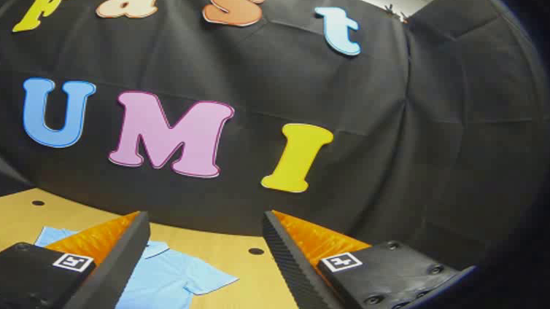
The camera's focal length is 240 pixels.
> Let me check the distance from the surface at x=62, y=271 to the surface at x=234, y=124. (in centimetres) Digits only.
69.2
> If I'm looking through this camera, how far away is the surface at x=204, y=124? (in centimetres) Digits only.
68.8
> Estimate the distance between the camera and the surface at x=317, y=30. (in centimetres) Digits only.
70.8
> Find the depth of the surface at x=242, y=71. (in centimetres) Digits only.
67.2
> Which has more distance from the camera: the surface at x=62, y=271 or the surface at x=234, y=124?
surface at x=234, y=124
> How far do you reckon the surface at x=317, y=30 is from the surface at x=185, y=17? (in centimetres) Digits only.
46.1
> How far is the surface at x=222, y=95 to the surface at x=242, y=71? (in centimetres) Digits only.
10.7
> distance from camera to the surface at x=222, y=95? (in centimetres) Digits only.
68.0
